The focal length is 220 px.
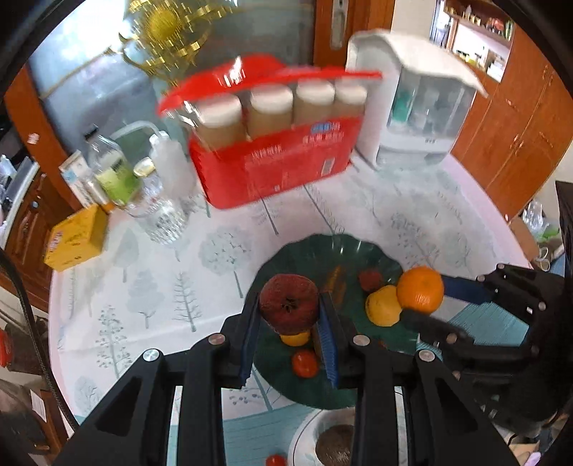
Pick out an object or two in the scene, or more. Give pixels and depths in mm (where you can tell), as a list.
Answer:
- white patterned plate [304, 441]
- red jar pack [275, 168]: 324 mm
- brown fruit [335, 446]
- dark red apple [288, 303]: 104 mm
- yellow fruit [382, 311]: 244 mm
- dark green plate [322, 247]: 318 mm

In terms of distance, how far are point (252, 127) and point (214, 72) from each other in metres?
0.093

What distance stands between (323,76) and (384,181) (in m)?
0.259

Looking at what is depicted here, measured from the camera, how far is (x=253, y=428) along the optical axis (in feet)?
0.674

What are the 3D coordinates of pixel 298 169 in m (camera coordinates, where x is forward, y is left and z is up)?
(0.351, -0.022, 0.121)

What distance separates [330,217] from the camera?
0.370 metres

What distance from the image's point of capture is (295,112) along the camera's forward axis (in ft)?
0.872

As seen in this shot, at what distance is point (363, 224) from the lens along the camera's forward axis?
363 millimetres

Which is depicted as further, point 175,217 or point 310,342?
point 175,217

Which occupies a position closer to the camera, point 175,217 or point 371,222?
point 175,217

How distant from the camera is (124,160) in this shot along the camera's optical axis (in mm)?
315

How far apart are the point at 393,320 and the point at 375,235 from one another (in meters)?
0.155

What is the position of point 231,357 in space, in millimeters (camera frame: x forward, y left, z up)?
(72, 20, -42)

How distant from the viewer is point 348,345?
0.076m

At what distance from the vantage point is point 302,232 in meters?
0.354

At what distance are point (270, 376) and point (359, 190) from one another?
35.2cm

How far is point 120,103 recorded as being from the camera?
11.34 inches

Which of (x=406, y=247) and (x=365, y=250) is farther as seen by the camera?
(x=406, y=247)
